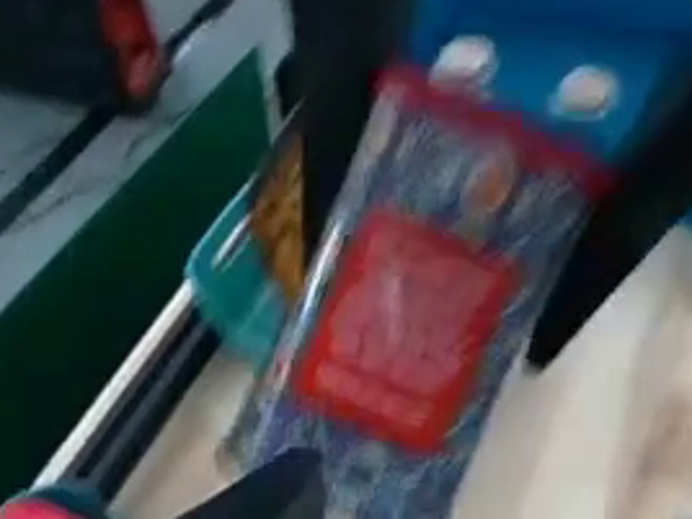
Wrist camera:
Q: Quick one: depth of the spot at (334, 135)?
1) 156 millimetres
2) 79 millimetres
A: 1
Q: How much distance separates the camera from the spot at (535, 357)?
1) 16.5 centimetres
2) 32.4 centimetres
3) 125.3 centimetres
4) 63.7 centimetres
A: 1
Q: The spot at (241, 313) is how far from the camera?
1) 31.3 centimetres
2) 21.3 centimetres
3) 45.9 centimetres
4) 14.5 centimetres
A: 3
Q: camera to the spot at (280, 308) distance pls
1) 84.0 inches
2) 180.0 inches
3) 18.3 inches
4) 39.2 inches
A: 3
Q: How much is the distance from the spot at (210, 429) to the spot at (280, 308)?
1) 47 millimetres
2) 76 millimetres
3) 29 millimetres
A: 2
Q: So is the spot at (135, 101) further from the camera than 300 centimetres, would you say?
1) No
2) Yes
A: 1
